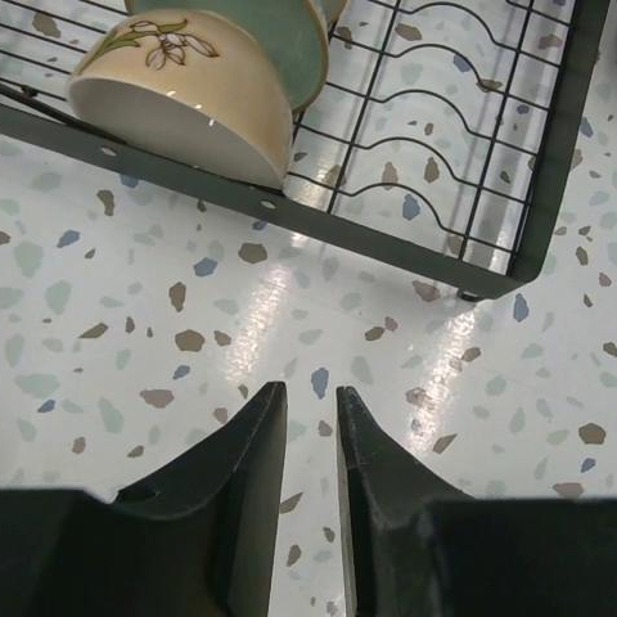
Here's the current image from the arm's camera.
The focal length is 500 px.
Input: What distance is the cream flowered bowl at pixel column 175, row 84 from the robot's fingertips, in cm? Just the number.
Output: 14.8
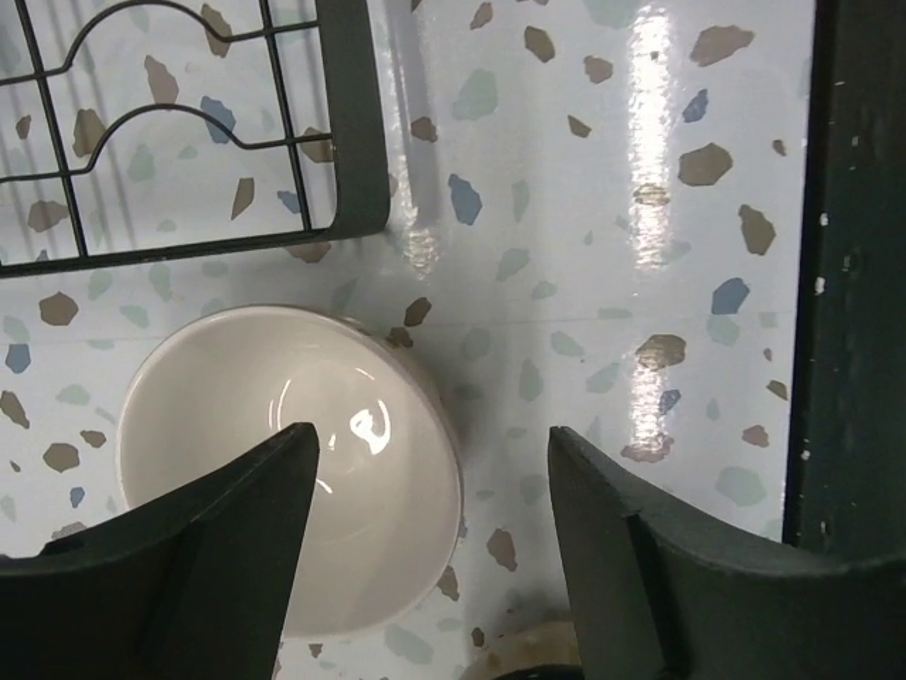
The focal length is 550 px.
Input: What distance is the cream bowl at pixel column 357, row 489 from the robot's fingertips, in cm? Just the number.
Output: 9.3
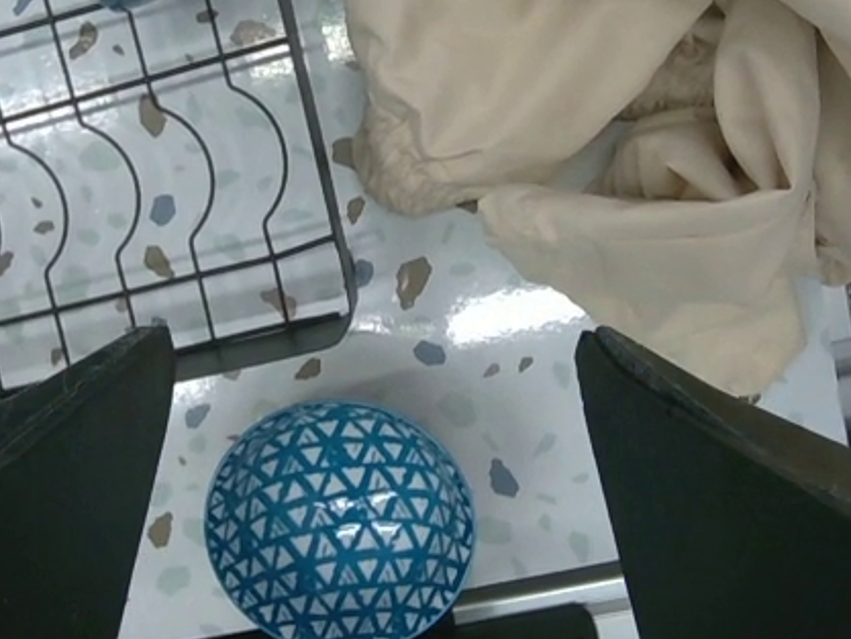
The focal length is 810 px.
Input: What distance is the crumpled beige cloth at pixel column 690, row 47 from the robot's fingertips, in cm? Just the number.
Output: 22.6
